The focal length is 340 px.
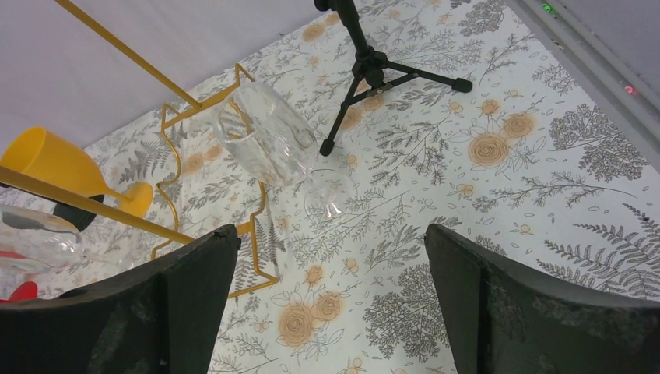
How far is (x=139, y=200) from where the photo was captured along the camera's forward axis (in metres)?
0.55

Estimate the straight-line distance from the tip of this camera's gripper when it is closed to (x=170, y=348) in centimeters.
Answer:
7.7

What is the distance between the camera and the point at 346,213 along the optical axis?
0.40 metres

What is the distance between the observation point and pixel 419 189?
0.37 metres

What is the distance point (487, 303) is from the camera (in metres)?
0.09

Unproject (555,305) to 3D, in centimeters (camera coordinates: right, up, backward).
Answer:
(4.2, -2.2, -6.4)

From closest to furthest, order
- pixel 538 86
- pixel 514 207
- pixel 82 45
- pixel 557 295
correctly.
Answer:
pixel 557 295
pixel 514 207
pixel 538 86
pixel 82 45

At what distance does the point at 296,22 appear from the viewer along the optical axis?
22.69 inches

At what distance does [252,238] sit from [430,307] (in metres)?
0.23

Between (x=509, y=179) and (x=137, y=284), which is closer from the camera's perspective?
(x=137, y=284)

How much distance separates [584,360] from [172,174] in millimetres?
580

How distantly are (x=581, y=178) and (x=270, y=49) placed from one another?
0.50m

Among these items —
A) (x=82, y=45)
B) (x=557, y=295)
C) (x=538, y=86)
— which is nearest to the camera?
(x=557, y=295)

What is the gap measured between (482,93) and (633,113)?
0.14 meters

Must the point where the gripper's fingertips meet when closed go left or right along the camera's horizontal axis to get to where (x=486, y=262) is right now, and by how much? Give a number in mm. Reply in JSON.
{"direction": "right", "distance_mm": 45}

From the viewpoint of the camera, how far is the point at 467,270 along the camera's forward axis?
0.10 m

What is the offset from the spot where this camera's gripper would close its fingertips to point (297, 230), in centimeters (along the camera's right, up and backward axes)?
(-4.3, -3.0, -26.3)

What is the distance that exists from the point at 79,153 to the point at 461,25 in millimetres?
538

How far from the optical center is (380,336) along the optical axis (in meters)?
0.33

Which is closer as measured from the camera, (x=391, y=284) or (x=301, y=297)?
(x=391, y=284)

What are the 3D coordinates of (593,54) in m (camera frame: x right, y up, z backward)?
(0.289, 0.152, -0.370)

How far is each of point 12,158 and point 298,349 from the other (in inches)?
17.55

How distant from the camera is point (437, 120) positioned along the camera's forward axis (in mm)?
400

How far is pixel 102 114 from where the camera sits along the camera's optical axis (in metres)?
0.64

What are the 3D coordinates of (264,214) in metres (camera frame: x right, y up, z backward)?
(-0.091, -0.031, -0.442)

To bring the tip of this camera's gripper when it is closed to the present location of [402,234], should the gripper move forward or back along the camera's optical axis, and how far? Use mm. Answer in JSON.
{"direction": "forward", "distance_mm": 211}

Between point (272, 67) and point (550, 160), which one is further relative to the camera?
point (272, 67)
